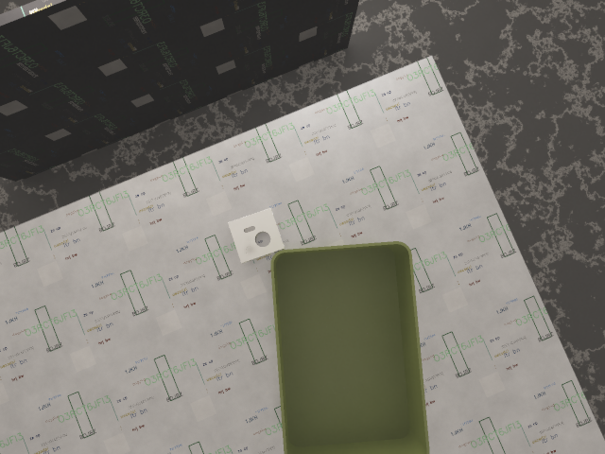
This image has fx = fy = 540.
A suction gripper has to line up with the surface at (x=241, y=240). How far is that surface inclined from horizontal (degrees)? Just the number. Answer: 0
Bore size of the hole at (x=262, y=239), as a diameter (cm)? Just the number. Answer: 3.0
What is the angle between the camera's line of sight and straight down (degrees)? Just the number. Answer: 4
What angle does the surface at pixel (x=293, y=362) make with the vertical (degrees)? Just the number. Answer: 90
